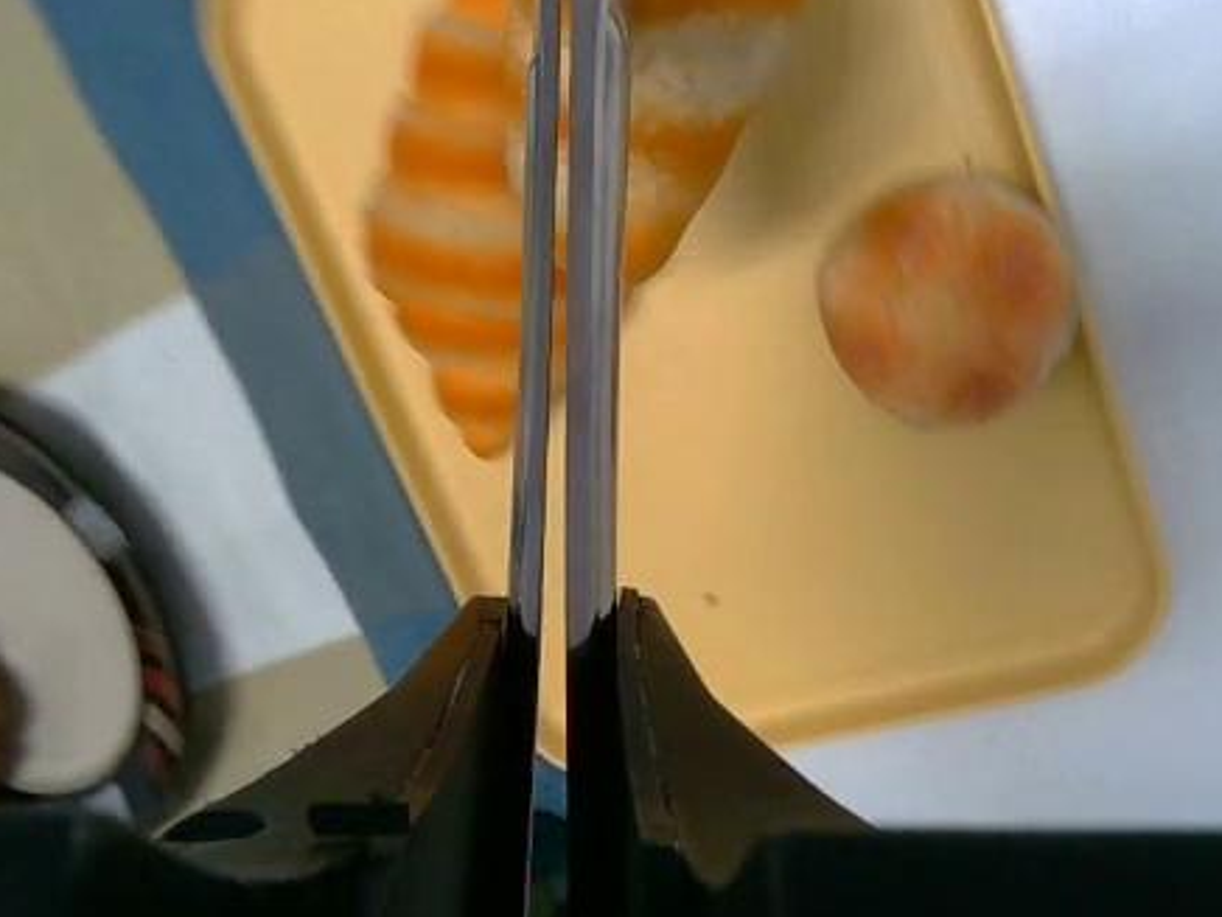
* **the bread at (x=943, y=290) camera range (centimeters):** 28.3
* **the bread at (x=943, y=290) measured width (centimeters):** 6.4
